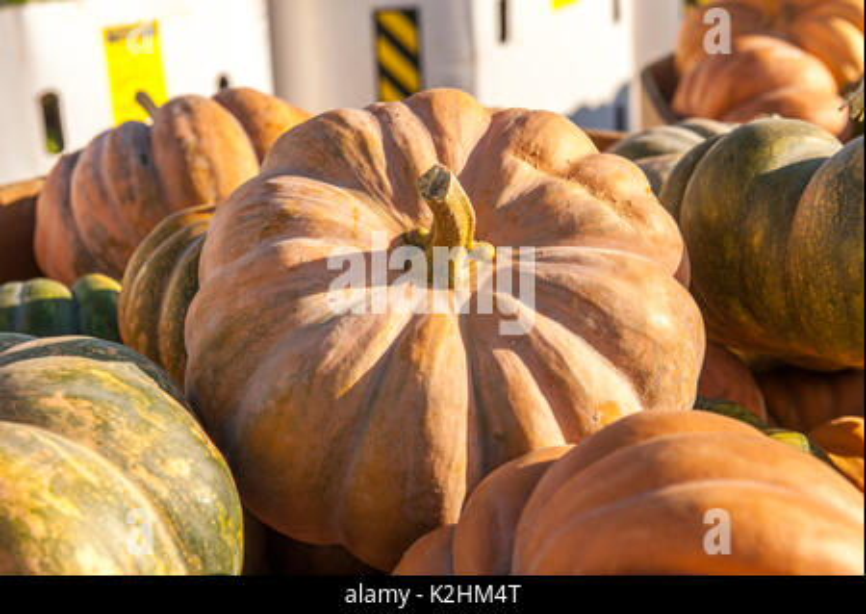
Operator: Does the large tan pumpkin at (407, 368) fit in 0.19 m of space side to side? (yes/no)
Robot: no
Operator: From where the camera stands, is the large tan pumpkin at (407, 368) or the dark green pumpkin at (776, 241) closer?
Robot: Should be the large tan pumpkin.
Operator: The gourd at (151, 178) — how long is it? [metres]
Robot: That's around 0.29 m.
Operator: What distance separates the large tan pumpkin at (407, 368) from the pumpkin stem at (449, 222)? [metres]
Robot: Looks like 0.11 m.
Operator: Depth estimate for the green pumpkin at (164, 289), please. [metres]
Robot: The depth is 1.37 m.
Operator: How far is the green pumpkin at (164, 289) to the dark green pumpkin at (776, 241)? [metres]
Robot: Around 0.52 m.
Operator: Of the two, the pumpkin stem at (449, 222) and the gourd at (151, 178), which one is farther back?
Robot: That's the gourd.
